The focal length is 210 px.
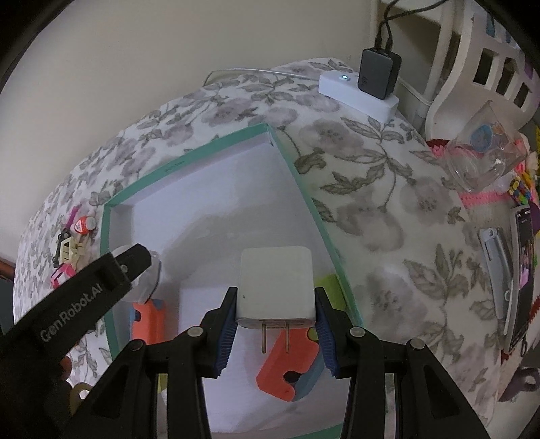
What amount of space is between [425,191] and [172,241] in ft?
0.904

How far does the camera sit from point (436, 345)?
0.127 m

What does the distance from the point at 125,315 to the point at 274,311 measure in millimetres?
189

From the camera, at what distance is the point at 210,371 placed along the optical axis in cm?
6.2

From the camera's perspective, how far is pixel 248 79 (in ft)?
0.960

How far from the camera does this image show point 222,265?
0.180m

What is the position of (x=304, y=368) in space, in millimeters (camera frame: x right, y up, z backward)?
(22, -92, -125)

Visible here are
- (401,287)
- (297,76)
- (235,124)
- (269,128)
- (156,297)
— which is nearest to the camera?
(401,287)

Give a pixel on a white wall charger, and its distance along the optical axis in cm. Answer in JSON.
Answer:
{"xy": [274, 287], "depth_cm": 10.1}

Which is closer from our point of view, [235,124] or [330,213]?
[330,213]

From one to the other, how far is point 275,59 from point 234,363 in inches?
19.70

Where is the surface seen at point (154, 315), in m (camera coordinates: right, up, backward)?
(-0.107, -0.069, -0.154)

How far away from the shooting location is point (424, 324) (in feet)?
0.449

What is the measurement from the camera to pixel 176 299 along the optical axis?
0.175 m

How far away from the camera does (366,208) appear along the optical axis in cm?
18.2

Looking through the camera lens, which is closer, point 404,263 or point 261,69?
point 404,263

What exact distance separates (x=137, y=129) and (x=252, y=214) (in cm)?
32.8

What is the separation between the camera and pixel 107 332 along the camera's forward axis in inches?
5.67

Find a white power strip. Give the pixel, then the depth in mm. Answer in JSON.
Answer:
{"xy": [358, 92], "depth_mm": 209}
